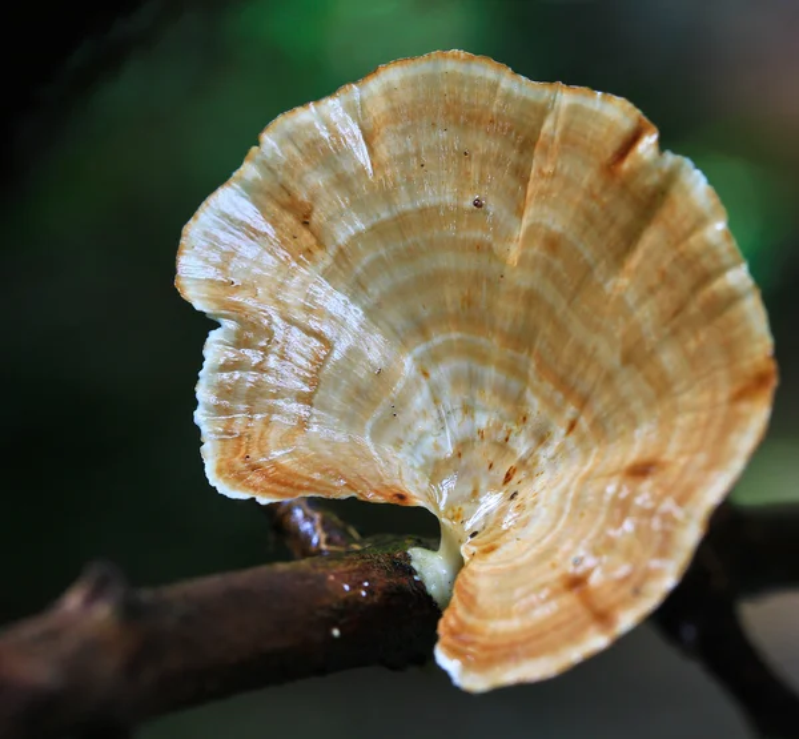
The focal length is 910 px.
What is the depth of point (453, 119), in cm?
7.2
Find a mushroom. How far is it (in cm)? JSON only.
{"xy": [486, 345], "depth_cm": 7.3}
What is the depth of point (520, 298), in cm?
7.1
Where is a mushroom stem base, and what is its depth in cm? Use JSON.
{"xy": [438, 566], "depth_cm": 7.4}
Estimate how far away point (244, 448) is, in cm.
7.7
